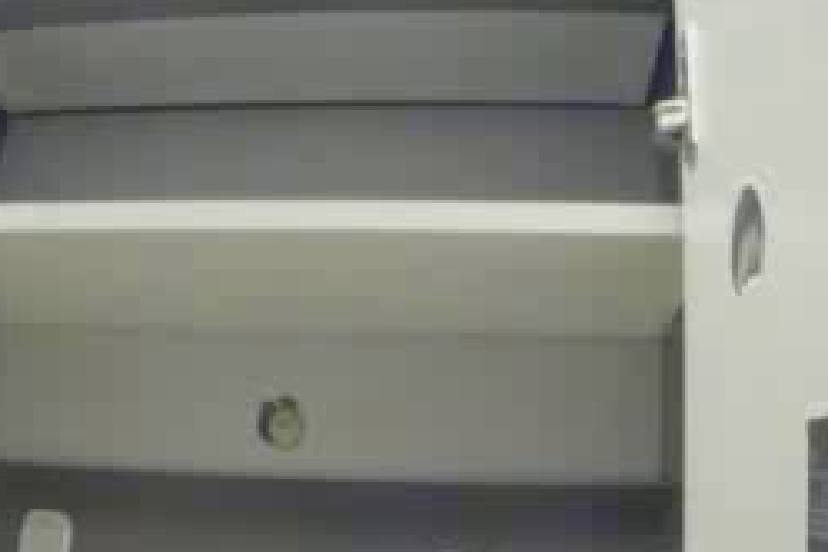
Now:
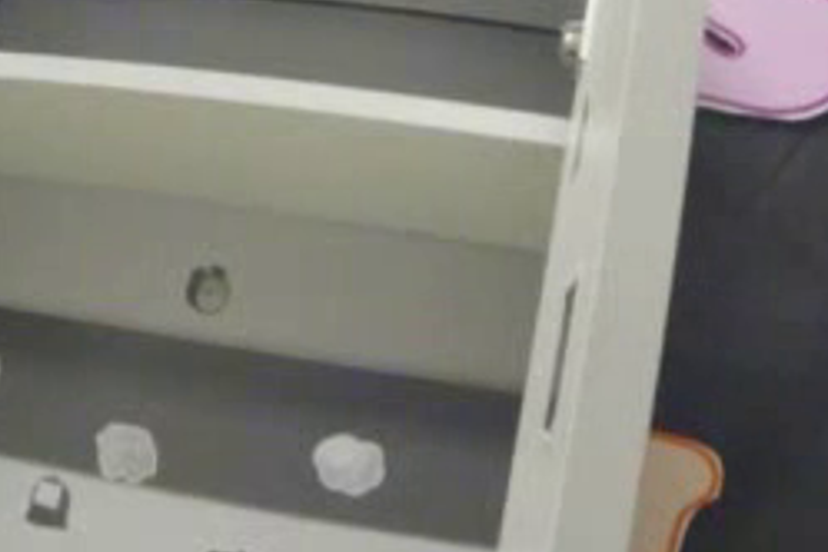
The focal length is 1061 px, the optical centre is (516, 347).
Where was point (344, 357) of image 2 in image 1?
[436, 474]
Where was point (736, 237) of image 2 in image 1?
hidden
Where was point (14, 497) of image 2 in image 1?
out of view
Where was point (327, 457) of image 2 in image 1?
out of view
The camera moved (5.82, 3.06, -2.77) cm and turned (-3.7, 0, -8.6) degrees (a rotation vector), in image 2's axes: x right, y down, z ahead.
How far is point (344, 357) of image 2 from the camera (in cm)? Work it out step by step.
Same point in image 1: (436, 474)
Lens distortion: too large to triangulate
Depth ≈ 74.3 cm
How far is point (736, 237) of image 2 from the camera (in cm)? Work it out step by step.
Same point in image 1: hidden, so can't triangulate
Depth ≈ 75.7 cm
